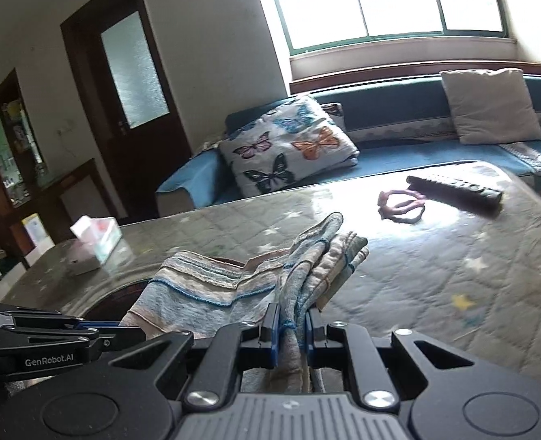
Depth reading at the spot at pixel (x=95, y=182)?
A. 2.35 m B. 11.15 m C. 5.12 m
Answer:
A. 2.35 m
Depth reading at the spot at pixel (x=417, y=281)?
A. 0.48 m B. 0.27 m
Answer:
B. 0.27 m
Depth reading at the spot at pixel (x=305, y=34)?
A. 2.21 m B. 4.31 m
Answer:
A. 2.21 m
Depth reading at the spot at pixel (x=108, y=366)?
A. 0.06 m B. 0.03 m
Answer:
A. 0.06 m
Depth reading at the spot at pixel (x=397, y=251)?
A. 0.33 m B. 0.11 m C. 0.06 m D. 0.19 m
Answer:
A. 0.33 m
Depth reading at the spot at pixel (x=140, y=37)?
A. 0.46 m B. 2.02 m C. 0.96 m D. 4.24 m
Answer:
B. 2.02 m
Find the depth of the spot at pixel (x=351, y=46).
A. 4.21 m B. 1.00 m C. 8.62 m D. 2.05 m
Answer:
D. 2.05 m
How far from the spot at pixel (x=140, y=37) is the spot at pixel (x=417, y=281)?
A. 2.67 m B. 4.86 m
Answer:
A. 2.67 m
